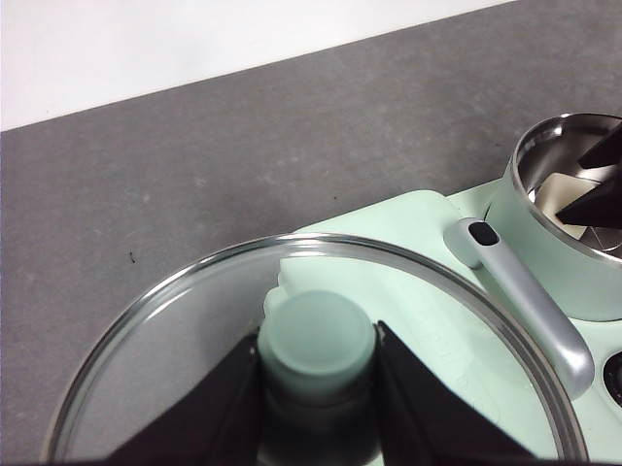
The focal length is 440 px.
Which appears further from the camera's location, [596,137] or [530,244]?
[596,137]

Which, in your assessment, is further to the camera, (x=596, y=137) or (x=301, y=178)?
(x=301, y=178)

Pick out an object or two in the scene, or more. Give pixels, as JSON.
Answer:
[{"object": "glass lid", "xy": [194, 330]}]

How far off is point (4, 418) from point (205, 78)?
1.599 feet

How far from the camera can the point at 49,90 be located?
0.58 metres

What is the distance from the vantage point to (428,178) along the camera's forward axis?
1.739ft

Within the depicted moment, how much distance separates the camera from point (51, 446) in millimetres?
131

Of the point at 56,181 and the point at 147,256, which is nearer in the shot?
the point at 147,256

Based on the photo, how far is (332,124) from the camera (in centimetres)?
59.1

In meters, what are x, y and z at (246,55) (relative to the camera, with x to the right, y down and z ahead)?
(-0.106, -0.262, 0.652)

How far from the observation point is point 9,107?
0.57m

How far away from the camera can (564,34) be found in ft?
2.30

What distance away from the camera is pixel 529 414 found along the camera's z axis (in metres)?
0.15

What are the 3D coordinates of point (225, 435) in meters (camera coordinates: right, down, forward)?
(-0.016, 0.035, 0.077)

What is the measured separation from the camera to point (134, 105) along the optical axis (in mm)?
623

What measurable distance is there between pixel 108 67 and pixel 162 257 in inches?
11.50

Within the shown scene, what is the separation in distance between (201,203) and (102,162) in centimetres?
15.1

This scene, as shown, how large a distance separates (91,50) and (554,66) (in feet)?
2.10
